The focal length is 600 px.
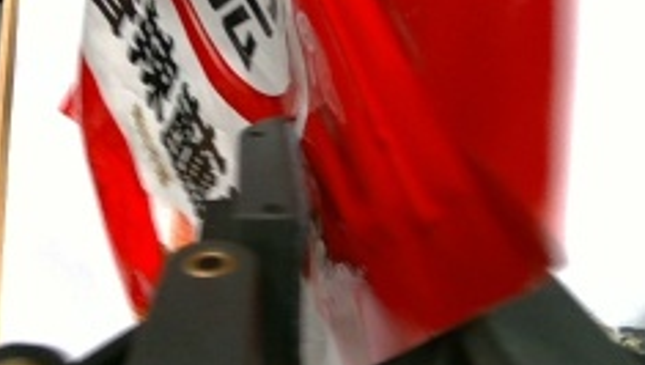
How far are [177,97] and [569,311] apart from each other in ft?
0.379

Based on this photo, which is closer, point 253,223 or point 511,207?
point 511,207

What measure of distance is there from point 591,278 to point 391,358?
22.5cm

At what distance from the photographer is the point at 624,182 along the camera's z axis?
12.49 inches

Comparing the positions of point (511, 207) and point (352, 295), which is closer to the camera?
point (511, 207)

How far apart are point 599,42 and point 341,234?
38.1 cm

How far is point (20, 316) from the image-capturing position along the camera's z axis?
23.4 centimetres

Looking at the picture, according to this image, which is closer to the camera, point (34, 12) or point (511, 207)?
point (511, 207)

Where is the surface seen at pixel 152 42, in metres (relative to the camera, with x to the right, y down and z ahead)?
(-0.047, -0.038, 0.158)

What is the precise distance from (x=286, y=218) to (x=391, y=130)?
2.3cm

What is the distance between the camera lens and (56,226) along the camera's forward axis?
26.2 cm

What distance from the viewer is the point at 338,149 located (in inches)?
2.91

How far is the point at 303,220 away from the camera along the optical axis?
85 mm

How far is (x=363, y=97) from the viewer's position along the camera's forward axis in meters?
0.066

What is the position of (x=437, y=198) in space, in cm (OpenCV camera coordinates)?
(1.2, 0.2, 6.3)

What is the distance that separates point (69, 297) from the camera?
9.50 inches

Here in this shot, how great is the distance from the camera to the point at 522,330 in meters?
0.066

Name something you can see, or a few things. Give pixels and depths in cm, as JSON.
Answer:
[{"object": "bag", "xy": [237, 1], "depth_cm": 10.8}]
